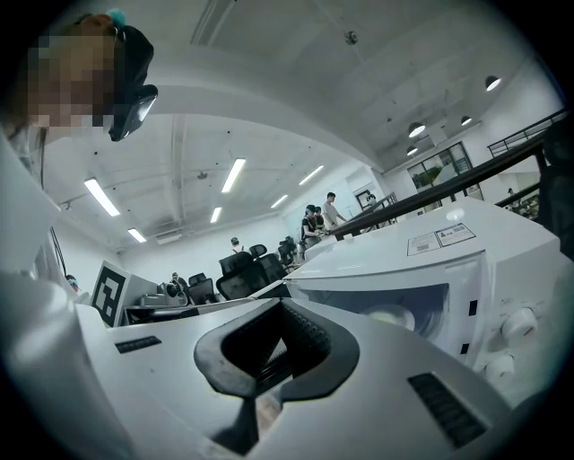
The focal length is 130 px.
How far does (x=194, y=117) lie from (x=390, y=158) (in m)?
5.584

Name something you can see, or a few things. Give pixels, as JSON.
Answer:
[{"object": "microwave", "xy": [421, 301]}]

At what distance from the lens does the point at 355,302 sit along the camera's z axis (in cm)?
38.5

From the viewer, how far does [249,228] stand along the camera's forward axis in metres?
5.047

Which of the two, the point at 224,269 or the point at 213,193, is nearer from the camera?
the point at 224,269

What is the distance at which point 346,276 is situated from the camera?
0.186m

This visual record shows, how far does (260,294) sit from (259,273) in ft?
3.577

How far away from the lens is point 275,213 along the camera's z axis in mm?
5406

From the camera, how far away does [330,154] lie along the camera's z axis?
428.1 centimetres

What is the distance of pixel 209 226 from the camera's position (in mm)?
4686

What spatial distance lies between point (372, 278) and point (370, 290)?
0.022 meters

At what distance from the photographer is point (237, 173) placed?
9.016ft

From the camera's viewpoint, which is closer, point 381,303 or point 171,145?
point 381,303

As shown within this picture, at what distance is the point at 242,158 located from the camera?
2.386 m

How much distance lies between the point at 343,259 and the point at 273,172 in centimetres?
443.0

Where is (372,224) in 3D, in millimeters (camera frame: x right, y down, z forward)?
(573, -41, 776)

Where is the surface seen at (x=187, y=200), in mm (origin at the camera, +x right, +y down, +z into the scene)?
(-2937, -917, 3614)

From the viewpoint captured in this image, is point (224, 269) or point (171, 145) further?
point (171, 145)
